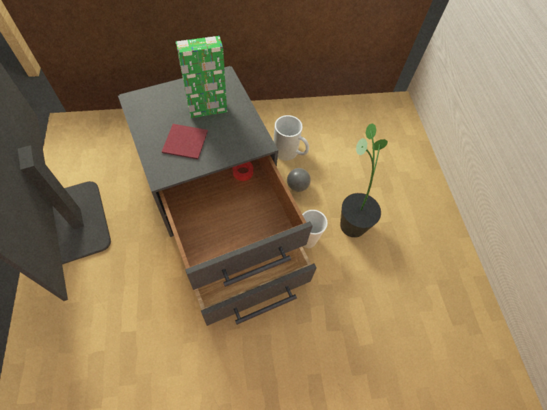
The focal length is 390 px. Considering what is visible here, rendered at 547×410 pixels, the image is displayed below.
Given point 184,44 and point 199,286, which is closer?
point 184,44

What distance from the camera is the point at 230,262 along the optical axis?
30.71 inches

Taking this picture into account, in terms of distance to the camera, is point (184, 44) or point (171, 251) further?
point (171, 251)

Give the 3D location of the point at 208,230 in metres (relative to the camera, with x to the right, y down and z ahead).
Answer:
(-0.149, 0.059, 0.895)

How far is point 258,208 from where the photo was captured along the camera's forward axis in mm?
932

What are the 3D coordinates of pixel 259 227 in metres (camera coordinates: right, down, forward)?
(-0.033, 0.052, 0.907)

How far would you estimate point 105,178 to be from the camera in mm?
1090

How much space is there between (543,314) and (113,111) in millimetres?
1261

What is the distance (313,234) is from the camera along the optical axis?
92.1 cm

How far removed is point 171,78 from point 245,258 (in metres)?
0.78

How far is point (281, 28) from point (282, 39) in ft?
0.14

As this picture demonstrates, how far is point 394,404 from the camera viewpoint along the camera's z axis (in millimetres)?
848

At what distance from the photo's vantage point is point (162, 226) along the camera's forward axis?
1026 mm

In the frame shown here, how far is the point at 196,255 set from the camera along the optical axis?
0.86 meters

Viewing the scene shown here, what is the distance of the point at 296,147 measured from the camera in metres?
1.12

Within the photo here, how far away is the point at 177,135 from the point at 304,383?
625 millimetres

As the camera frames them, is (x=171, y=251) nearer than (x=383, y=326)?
No
